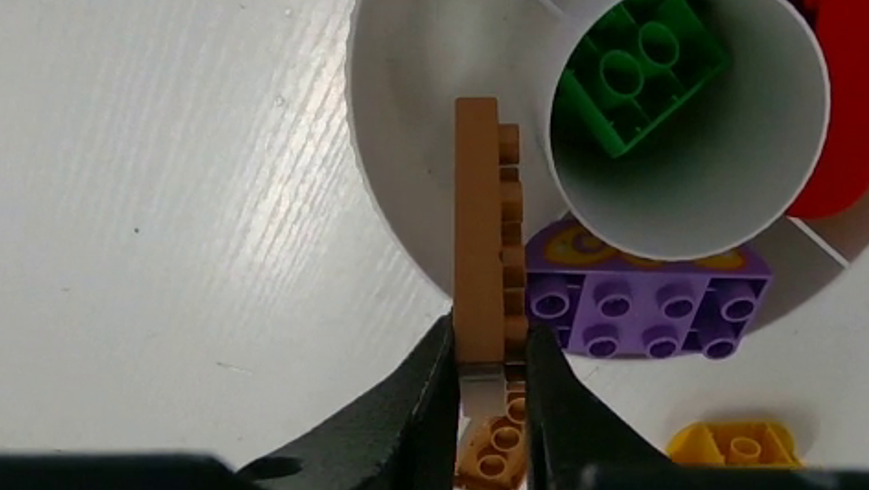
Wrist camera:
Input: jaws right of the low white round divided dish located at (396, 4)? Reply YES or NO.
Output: YES
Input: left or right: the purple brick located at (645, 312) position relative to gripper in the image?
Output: right
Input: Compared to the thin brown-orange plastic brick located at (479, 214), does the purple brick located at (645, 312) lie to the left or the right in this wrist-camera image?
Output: right
